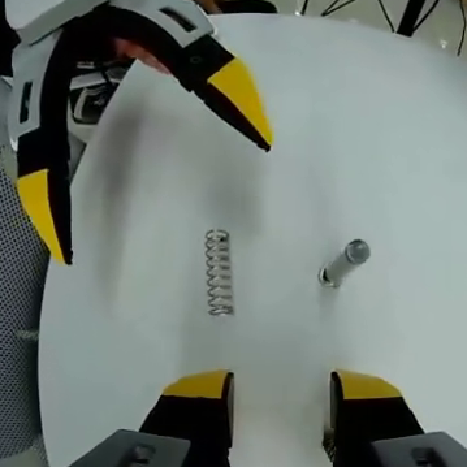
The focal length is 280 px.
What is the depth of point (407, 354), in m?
0.159
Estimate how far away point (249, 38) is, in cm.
25.5
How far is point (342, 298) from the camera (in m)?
0.170
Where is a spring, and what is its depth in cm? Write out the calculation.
Position in the image: (216, 240)
Opposite edges: (217, 229), (221, 315)
Size in the image = √((221 − 217)² + (315 − 229)²) = 86 px
True size ≈ 5.6 cm
Depth = focal length × true size / size in the image = 280 × 5.6 / 86 = 18.2 cm
